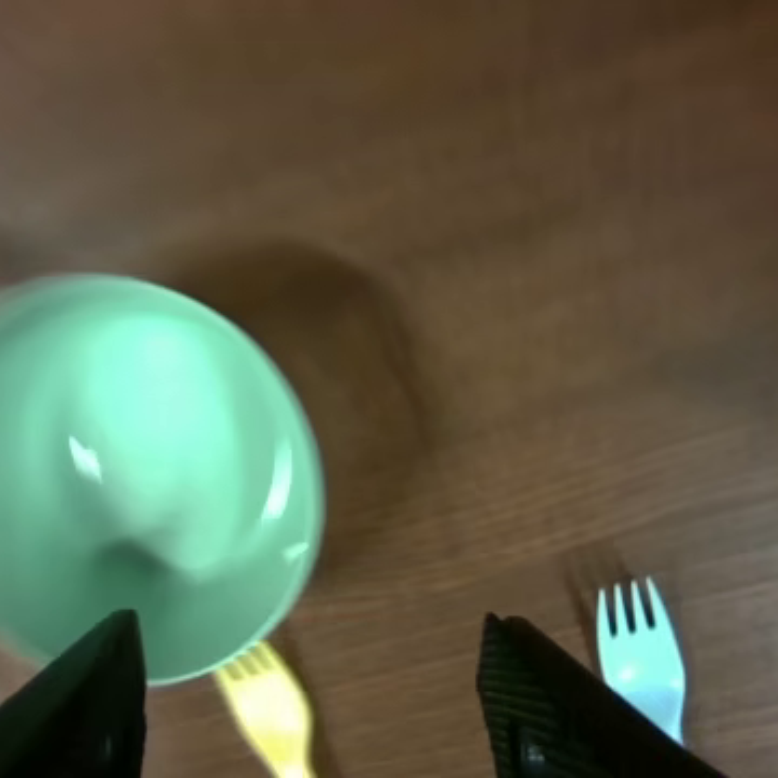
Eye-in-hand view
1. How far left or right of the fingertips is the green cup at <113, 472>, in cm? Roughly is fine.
left: 8
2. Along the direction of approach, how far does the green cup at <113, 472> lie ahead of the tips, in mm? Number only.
143
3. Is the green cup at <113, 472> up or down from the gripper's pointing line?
down
